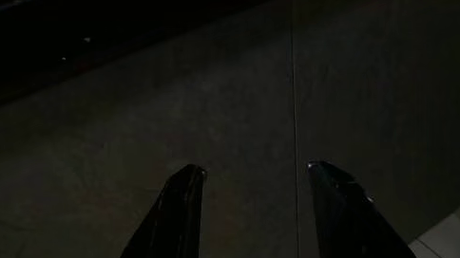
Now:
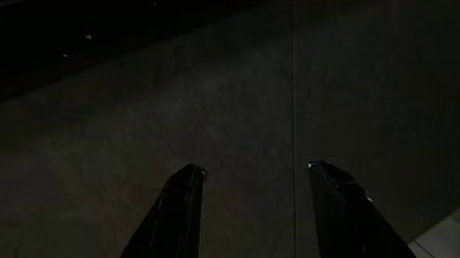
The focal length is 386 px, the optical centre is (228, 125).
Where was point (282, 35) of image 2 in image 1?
[282, 35]
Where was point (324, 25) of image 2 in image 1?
[324, 24]
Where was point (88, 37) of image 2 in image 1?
[87, 39]
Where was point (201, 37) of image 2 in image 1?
[201, 38]
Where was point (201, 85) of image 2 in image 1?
[201, 86]
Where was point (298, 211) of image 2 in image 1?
[301, 211]
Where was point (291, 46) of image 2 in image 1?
[291, 45]
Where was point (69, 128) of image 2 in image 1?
[70, 131]
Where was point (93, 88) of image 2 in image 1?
[93, 90]
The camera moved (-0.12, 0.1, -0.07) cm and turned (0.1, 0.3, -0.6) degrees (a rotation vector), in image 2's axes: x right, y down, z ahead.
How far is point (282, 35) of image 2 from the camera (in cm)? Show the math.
In image 1: (282, 35)
Lens distortion: small
Corrected for the turn = (282, 35) rotated by (-0.1, -0.3, 0.6) degrees = (281, 36)
Shift in x = 281 - 282 = -1 px, too small to triangulate
Depth by eye ≈ 34.0 cm
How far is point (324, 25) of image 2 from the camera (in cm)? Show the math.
In image 1: (324, 24)
Lens distortion: small
Corrected for the turn = (324, 24) rotated by (-0.1, -0.3, 0.6) degrees = (323, 26)
Shift in x = 323 - 324 = -1 px, too small to triangulate
Depth by eye ≈ 36.1 cm
